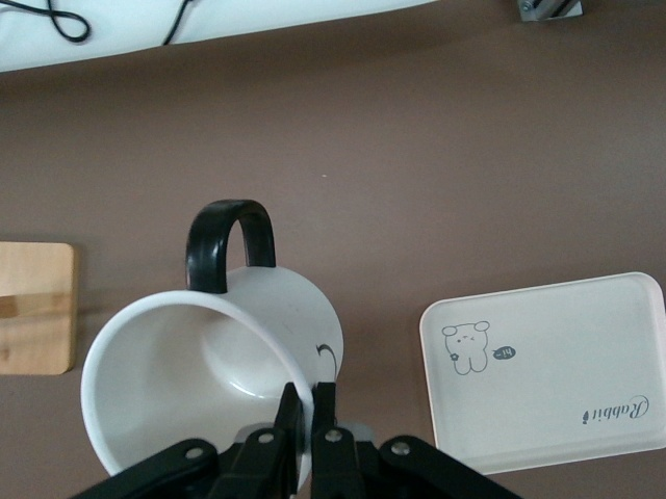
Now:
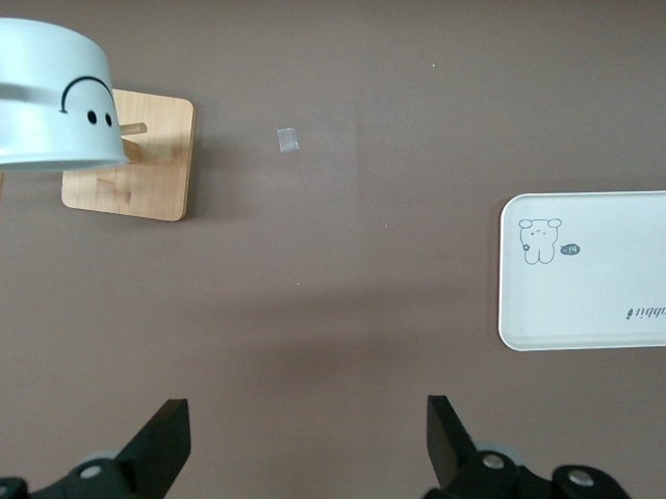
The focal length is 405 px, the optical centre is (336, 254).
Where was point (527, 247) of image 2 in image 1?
[455, 357]
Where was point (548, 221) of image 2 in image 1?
[475, 325]
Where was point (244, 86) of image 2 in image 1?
[125, 222]
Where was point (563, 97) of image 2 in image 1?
[467, 191]
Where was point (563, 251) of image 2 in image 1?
[497, 355]
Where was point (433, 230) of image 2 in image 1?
[347, 350]
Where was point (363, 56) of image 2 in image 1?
[248, 176]
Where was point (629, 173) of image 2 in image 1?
[553, 261]
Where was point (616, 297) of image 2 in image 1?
[567, 400]
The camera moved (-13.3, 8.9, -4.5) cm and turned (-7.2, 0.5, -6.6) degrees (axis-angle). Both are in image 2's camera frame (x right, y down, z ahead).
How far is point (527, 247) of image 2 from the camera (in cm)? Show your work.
In image 1: (455, 357)
Lens distortion: small
Corrected for the turn = (455, 357) rotated by (7.2, -0.5, 6.6) degrees = (439, 316)
Shift in x = 439 - 527 = -88 px
Pixels from centre = 439 - 336 = 103 px
Depth = (focal length * move right - pixels from centre * move ahead) / shift = (405 * (-13.3) - 103 * (-4.5)) / (-88) = (-5386.5 - (-463.5)) / (-88) = -4923 / (-88) = 55.9 cm
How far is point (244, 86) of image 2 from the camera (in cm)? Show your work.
In image 1: (125, 222)
Lens distortion: small
Corrected for the turn = (125, 222) rotated by (7.2, -0.5, 6.6) degrees = (124, 145)
Shift in x = 124 - 244 = -120 px
Pixels from centre = 124 - 336 = -212 px
Depth = (focal length * move right - pixels from centre * move ahead) / shift = (405 * (-13.3) - (-212) * (-4.5)) / (-120) = (-5386.5 - 954) / (-120) = -6340.5 / (-120) = 52.8 cm
